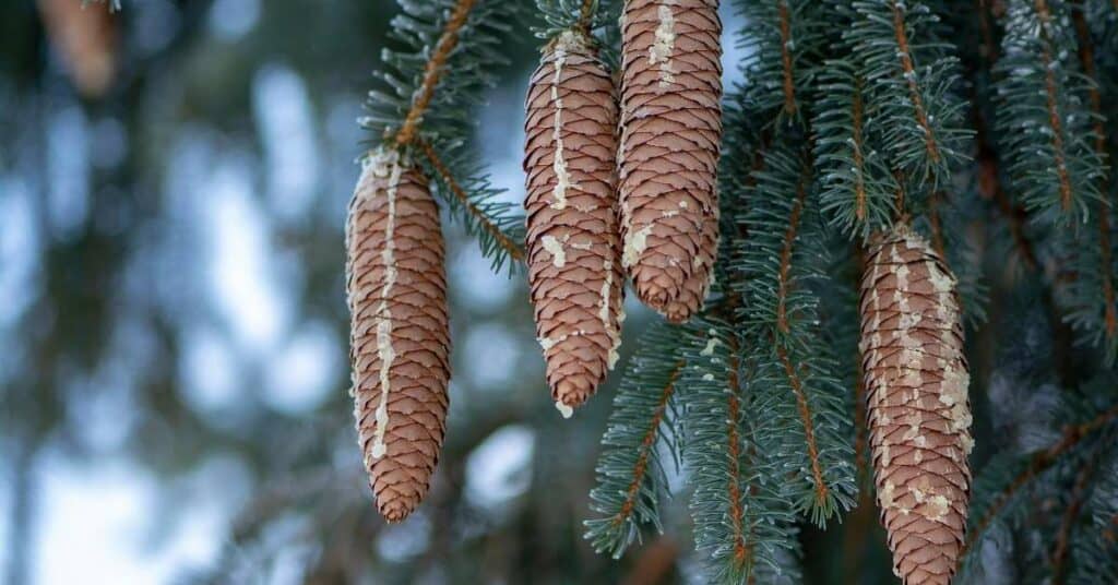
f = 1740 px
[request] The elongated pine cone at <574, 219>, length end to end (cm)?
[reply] Probably 12 centimetres.
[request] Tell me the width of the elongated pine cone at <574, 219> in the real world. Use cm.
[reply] Best guess: 3 centimetres.
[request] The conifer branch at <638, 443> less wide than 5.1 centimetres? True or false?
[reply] true
